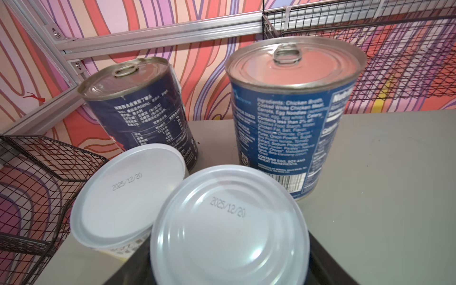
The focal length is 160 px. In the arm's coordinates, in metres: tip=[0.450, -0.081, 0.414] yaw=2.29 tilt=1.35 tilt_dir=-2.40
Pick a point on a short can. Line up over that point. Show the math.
Short can: at (282, 117)
Going straight down, the gripper lands at: (228, 231)
Error right in the picture: about 0.036 m
Error up in the picture: about 0.036 m
Picture right, in the arm's axes = (cos(yaw), sin(yaw)) = (cos(2.29), sin(2.29)) = (-0.659, 0.752)
Picture up, in the arm's axes = (-sin(yaw), cos(yaw)) = (-0.752, -0.659)
Move = error right * picture right + error up * picture up = 0.036 * (-0.659, 0.752) + 0.036 * (-0.752, -0.659) = (-0.051, 0.003) m
Target = tip + move = (0.450, -0.081) + (-0.051, 0.003) = (0.399, -0.078) m
Length of the move = sqrt((-0.051)^2 + 0.003^2) = 0.051 m
Lined up already (within 0.02 m)? 0.051 >= 0.02, so no
